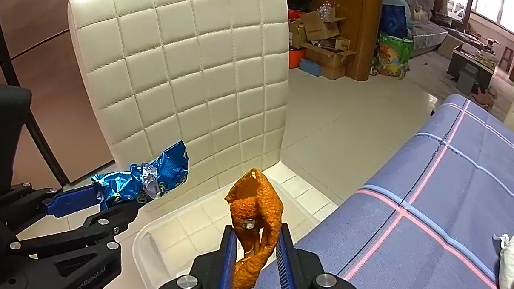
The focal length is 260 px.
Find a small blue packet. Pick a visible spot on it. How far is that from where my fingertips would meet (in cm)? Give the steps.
Where the fingertips would meet: at (257, 238), depth ≈ 12.9 cm
Small blue packet: at (145, 182), depth ≈ 18.1 cm
Ahead = object depth - fingertip depth = 18.1 - 12.9 = 5.2 cm
Right of the fingertips ≈ -8.2 cm
Down from the fingertips ≈ -2.4 cm
Total distance = √(ahead² + right² + down²) = √(5.2² + (-8.2)² + (-2.4)²) = 10.0 cm
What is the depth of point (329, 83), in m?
2.062
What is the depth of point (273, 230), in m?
0.107
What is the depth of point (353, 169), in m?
1.355
